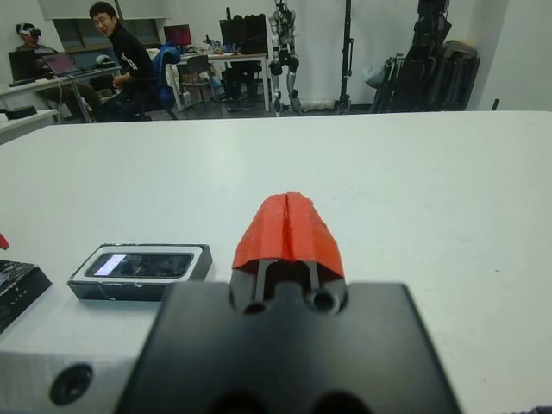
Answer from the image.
(1) What depth would a depth sensor at the camera report for the spot at pixel [442, 262]?
Solution: Its depth is about 0.232 m.
(2) Determine whether the spot at pixel [464, 139] is positioned at a distance of less than 0.3 m from the camera.
Solution: no
(3) Please compute the straight-line distance between the spot at pixel [515, 102] and the spot at pixel [442, 262].
Solution: My estimate is 2.519 m.
(4) nearer the camera? the spot at pixel [339, 241] or the spot at pixel [515, 102]
Solution: That's the spot at pixel [339, 241].
(5) Distance of the spot at pixel [467, 84] from the lens?
Solution: It's 2.194 m away.
(6) Is the spot at pixel [143, 78] more distant from the camera than 6 m?
Solution: no
(7) Let me know the depth of the spot at pixel [44, 314].
Solution: 0.207 m from the camera.
